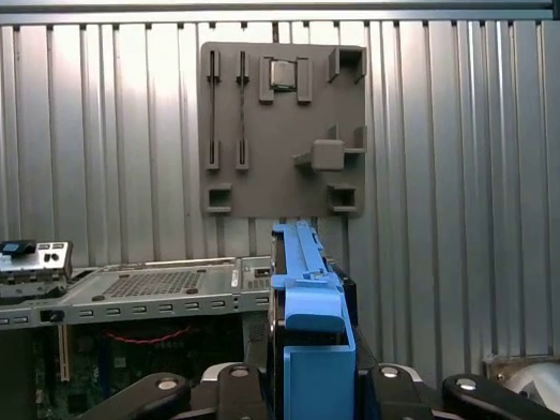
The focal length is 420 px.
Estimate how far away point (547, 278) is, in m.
0.57
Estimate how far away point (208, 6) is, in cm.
53.4
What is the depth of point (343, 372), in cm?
11.3
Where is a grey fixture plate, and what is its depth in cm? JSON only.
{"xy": [281, 130], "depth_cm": 53.2}
